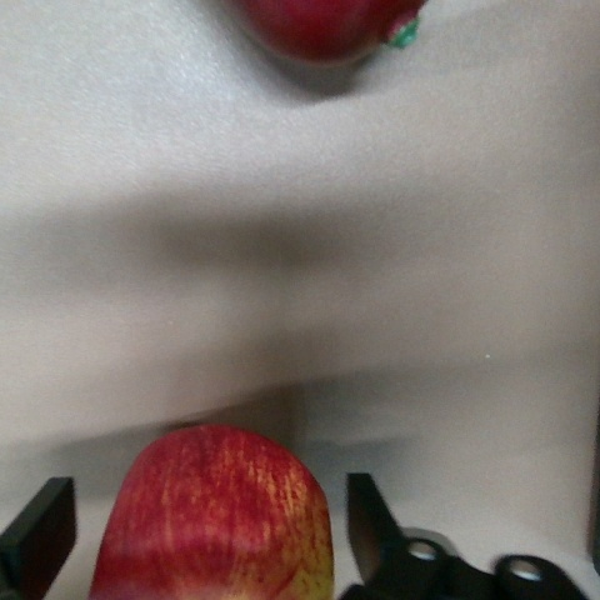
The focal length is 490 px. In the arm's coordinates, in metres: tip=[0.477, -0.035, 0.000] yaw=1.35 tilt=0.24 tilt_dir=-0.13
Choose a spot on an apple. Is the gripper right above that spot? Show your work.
Apple: pixel (216, 519)
Going straight down, the gripper lands at: (214, 471)
Error right in the image ≈ 0.004 m
Error up in the image ≈ 0.024 m (as if seen from straight overhead; perspective puts the point's pixel below the landing spot)
Image right, in the arm's axes = (cos(yaw), sin(yaw)) = (cos(1.35), sin(1.35)) = (0.219, 0.976)
Image up, in the arm's axes = (-sin(yaw), cos(yaw)) = (-0.976, 0.219)
Move = error right × image right + error up × image up = 0.004 × (0.219, 0.976) + 0.024 × (-0.976, 0.219) = (-0.023, 0.009) m
Target = tip + move = (0.477, -0.035) + (-0.023, 0.009) = (0.454, -0.026) m
Distance to move = √((-0.023)² + 0.009²) = 0.025 m
Lined up (within 0.02 m)? 0.025 ≥ 0.02, so no
